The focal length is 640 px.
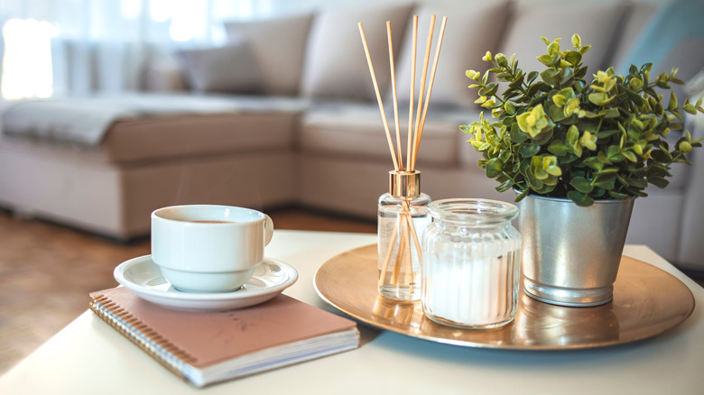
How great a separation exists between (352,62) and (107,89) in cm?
146

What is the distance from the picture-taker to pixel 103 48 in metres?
3.49

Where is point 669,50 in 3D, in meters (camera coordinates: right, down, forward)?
(0.90, -0.42, 1.82)

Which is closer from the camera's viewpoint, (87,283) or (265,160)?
(87,283)

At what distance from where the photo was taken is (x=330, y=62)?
3.05 m

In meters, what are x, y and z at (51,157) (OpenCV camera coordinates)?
(-1.04, -0.14, 2.23)

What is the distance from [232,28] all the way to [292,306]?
3050 millimetres

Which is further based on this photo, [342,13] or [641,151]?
[342,13]

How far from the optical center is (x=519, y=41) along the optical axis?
2459 mm

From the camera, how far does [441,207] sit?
0.65 meters

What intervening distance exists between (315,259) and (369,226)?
144 cm

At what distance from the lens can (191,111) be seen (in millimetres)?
2273

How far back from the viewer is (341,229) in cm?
237

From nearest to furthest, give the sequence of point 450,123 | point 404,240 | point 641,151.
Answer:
1. point 641,151
2. point 404,240
3. point 450,123

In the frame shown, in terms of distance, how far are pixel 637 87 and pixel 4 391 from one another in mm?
651

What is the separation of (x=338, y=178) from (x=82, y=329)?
1.86 m

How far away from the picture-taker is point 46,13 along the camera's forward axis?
324 centimetres

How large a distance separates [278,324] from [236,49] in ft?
9.19

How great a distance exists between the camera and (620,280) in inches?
31.4

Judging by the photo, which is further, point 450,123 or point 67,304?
point 450,123

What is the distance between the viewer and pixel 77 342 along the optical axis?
619mm

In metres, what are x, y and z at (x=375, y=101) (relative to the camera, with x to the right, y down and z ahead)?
(0.11, -0.45, 3.03)

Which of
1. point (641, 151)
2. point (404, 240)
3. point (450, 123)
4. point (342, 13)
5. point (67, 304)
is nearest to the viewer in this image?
point (641, 151)
